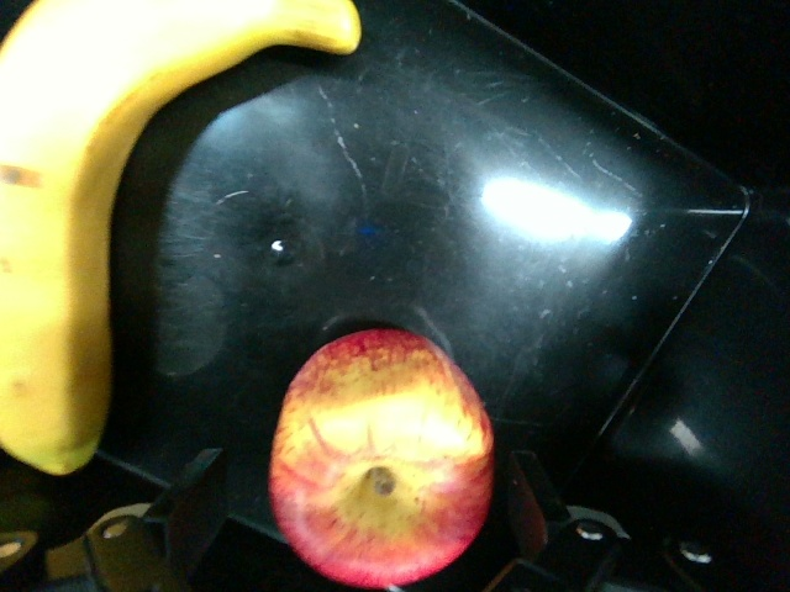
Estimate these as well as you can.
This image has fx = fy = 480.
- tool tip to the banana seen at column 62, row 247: 12.2 cm
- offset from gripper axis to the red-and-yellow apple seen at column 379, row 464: 0.5 cm to the right; 2.3 cm up
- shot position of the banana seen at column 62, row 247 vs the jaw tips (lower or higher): higher
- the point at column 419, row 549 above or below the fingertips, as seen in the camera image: below
